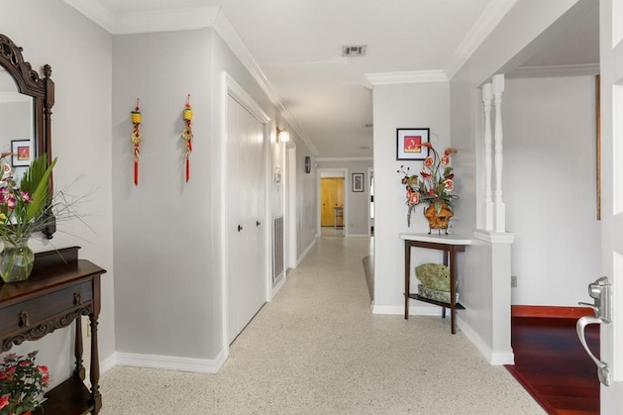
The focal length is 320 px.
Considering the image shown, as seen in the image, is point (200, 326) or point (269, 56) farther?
point (269, 56)

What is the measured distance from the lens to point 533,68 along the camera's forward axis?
2814 millimetres

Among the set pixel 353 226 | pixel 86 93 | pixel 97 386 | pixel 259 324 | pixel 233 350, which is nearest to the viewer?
pixel 97 386

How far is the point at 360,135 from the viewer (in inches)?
239

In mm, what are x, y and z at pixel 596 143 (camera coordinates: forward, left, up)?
(2872, -2560, 578)

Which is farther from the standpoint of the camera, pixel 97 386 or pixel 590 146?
pixel 590 146

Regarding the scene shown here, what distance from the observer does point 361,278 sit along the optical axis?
176 inches

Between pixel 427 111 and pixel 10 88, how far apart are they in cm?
298

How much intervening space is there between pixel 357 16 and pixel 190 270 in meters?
1.98

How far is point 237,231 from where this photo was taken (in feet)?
8.44

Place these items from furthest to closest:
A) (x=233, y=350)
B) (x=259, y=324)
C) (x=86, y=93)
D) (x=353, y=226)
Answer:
(x=353, y=226), (x=259, y=324), (x=233, y=350), (x=86, y=93)

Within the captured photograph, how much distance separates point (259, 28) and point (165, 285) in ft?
6.10

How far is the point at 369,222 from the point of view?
935cm

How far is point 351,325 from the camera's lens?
280 cm

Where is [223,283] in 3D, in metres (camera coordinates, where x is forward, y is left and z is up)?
(2.19, 0.60, -0.52)

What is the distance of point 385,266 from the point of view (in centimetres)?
313

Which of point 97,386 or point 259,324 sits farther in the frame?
point 259,324

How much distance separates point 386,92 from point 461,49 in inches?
29.9

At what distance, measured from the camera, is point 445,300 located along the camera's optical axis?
2700 millimetres

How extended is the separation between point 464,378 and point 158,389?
183 cm

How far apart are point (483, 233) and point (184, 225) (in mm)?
2089

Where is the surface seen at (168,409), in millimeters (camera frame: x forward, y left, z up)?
(1686, 752, -1065)

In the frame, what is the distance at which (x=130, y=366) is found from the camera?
83.4 inches
